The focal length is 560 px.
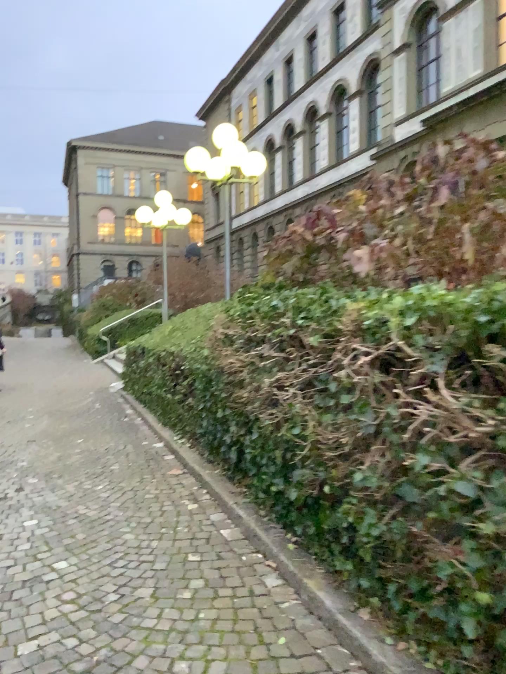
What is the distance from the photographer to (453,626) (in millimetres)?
2035

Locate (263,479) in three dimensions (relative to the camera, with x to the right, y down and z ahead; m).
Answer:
(0.08, 0.99, 3.68)

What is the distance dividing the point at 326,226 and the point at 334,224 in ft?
0.22

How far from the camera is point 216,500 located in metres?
4.21

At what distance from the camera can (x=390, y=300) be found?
2.62 metres

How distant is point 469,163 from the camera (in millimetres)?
3639

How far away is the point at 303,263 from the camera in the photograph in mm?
4422

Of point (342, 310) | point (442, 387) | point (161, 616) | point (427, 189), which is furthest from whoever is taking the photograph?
point (427, 189)

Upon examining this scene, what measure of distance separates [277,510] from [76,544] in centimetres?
128

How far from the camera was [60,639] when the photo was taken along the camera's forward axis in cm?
248

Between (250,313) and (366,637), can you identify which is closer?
(366,637)

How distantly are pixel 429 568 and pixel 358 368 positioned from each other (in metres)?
0.89

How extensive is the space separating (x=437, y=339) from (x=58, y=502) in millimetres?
3286

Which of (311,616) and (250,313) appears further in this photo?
(250,313)

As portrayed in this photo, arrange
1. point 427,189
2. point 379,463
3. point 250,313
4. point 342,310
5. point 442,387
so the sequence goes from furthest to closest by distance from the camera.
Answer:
point 250,313 → point 427,189 → point 342,310 → point 379,463 → point 442,387

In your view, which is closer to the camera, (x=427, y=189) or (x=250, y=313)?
(x=427, y=189)

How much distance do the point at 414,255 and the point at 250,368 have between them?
1.40 metres

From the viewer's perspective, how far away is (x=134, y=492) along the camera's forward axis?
14.7ft

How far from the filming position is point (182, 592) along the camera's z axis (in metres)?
2.89

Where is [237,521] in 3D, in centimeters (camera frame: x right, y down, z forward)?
(-10, 129, 374)

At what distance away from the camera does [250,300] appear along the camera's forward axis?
4359 mm

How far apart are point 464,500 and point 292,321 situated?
1.82 metres

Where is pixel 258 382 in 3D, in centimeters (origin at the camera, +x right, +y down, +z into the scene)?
(5, 37, 400)
